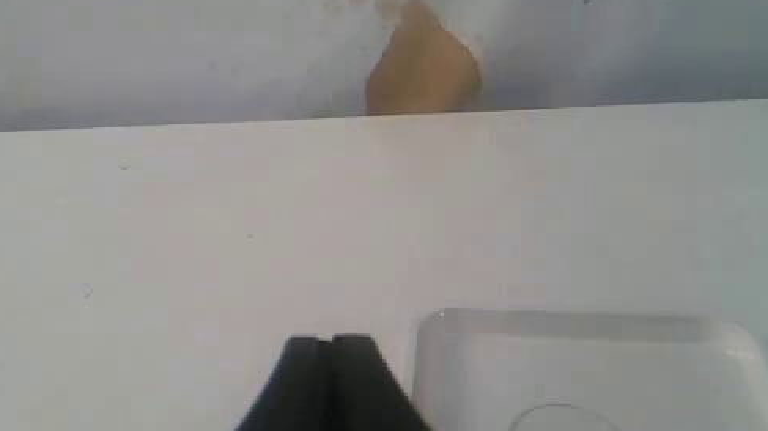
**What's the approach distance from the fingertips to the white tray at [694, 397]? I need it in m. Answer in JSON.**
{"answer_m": 0.210}

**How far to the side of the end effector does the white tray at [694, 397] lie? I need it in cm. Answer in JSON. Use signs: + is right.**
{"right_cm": 17.8}

